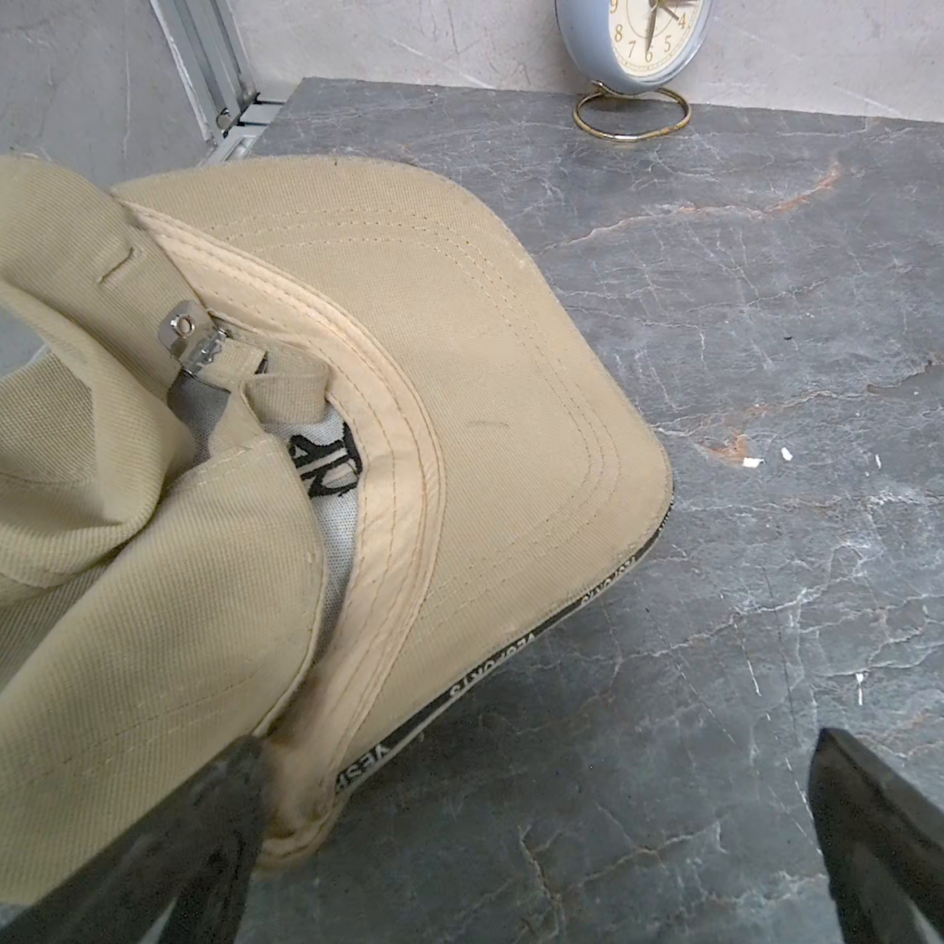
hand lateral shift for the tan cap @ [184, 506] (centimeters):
9.1 to the left
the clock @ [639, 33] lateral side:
right
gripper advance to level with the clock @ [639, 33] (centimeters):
30.6
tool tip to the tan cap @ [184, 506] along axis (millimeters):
62
